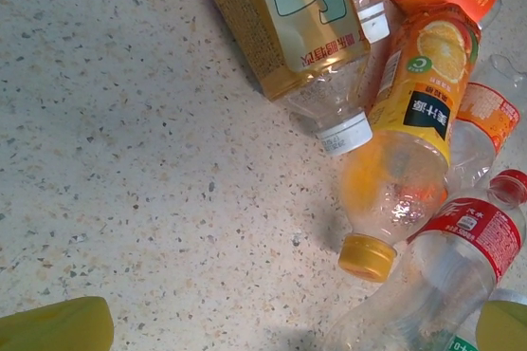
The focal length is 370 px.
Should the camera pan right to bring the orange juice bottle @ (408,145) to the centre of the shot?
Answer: yes
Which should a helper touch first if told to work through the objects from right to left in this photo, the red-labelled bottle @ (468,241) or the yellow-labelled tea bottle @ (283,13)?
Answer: the red-labelled bottle
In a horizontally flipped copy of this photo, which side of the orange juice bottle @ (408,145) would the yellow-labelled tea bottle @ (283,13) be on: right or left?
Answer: right
